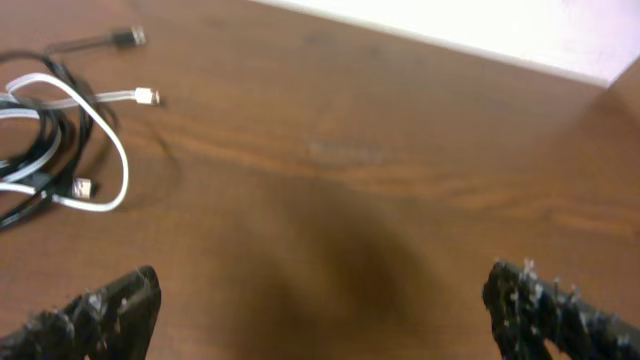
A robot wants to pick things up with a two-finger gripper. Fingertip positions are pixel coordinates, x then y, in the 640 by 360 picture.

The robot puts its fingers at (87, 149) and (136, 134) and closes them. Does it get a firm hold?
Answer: Yes

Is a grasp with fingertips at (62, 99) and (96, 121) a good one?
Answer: No

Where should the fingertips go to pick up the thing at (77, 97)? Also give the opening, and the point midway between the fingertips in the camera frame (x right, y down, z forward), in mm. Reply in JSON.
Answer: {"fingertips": [[53, 128], [131, 117]], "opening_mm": 58, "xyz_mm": [-194, -49, 280]}

